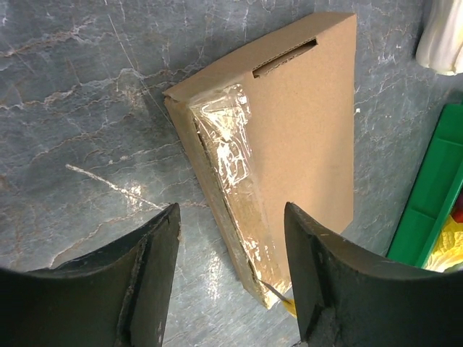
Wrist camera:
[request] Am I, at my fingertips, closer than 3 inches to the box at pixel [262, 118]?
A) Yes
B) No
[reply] A) Yes
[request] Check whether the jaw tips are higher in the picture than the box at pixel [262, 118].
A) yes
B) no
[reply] B) no
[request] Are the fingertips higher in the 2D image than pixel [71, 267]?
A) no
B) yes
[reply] B) yes
